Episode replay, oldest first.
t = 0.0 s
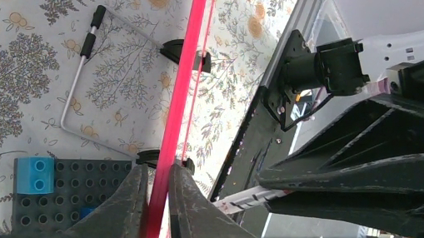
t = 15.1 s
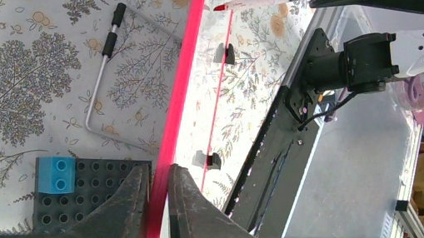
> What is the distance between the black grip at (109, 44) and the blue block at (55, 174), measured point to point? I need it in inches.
Roughly 6.0 inches.
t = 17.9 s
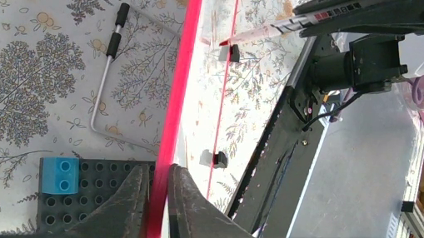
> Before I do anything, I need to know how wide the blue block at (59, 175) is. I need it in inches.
Roughly 1.3 inches.
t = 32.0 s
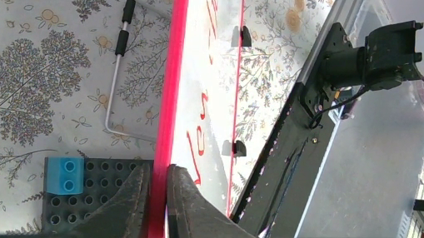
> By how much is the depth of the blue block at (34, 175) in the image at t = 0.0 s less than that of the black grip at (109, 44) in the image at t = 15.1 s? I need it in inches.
2.8 inches.
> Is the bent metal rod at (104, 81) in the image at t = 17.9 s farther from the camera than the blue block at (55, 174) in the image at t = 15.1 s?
Yes.
